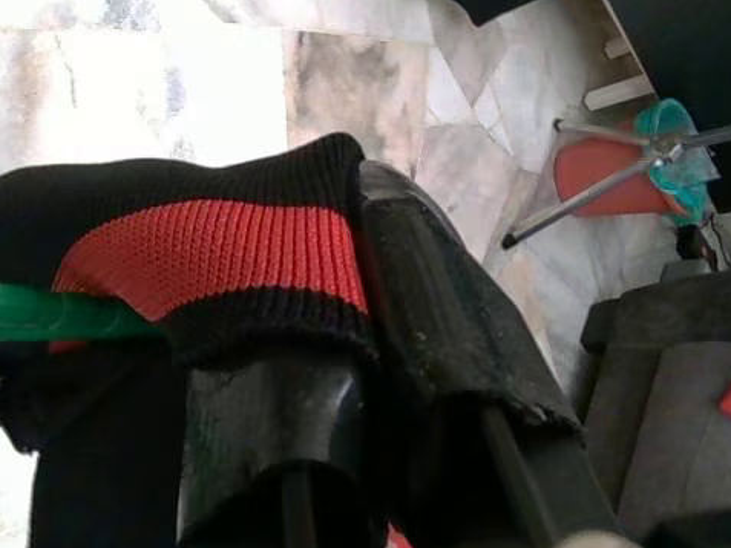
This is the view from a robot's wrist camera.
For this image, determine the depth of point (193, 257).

62 mm

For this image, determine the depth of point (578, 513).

70 mm

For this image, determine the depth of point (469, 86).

1260 mm

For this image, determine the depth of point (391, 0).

1155 mm

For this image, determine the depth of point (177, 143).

866 mm

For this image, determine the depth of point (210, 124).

900 mm

